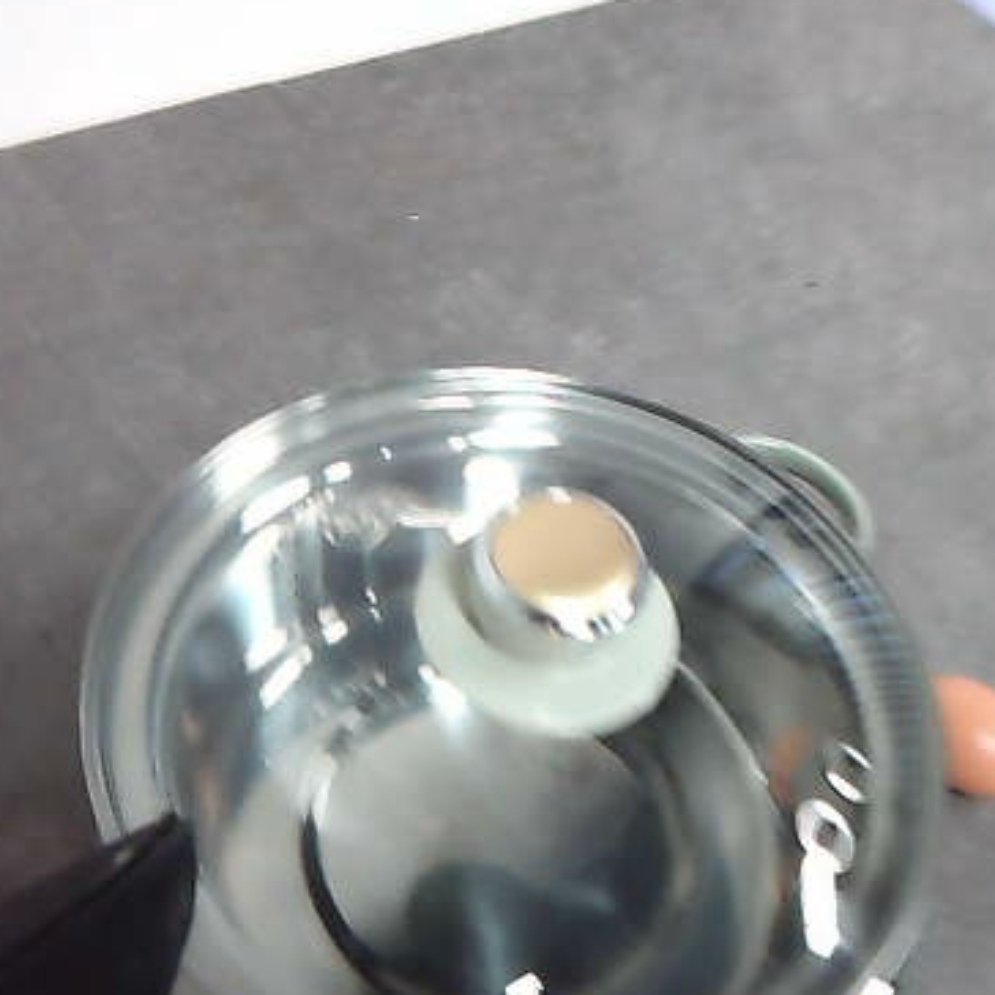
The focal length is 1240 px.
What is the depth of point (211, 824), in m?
0.363
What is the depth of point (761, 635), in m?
0.439
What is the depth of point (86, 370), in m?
0.576
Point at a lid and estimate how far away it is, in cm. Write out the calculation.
Position in the image: (523, 698)
Opposite edges: (89, 649), (925, 841)
Apparent size = sqrt((925 - 89)^2 + (841 - 649)^2) = 858 px
Actual size: about 23.7 cm
Distance from the camera = focal length * actual size / apparent size = 1240 * 23.7 / 858 = 34.3 cm
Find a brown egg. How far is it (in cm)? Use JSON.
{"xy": [990, 744], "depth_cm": 50.7}
